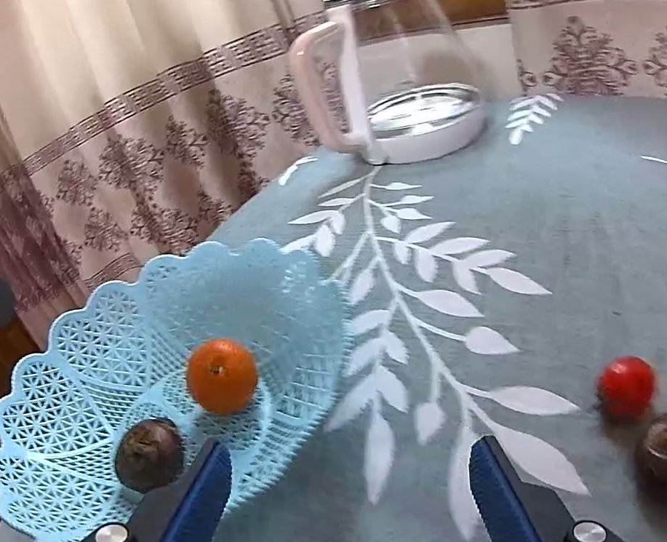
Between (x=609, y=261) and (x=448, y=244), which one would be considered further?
(x=448, y=244)

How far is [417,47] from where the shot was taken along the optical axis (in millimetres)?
410

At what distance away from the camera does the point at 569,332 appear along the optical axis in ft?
0.679

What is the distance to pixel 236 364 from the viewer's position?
0.735 ft

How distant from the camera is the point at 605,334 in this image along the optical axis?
19.7cm

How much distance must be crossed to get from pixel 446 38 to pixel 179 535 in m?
0.472

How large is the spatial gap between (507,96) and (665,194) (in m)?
0.354

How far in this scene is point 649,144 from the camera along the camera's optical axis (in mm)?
327

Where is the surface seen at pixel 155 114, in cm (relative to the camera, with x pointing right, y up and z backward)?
(-33.3, 30.1, -76.2)

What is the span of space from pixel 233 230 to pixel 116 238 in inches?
36.32

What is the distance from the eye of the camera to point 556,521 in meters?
0.071

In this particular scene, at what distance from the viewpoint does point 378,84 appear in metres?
0.426

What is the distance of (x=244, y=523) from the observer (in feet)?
0.577

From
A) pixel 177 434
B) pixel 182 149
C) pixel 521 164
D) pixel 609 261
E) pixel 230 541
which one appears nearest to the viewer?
pixel 230 541

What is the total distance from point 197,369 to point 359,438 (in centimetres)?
9.1

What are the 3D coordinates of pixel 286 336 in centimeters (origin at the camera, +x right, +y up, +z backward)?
(-2.7, -3.7, -25.5)

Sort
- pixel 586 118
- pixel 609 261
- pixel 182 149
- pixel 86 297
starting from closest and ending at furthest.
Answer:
pixel 609 261
pixel 586 118
pixel 182 149
pixel 86 297

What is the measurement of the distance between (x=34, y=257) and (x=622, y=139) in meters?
1.501

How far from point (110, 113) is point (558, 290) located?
2.649 ft

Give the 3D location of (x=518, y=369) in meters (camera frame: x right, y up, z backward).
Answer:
(0.090, -0.046, -0.200)

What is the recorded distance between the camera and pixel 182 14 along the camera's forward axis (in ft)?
2.087

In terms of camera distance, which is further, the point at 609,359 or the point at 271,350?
the point at 271,350

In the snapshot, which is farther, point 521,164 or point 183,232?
point 183,232
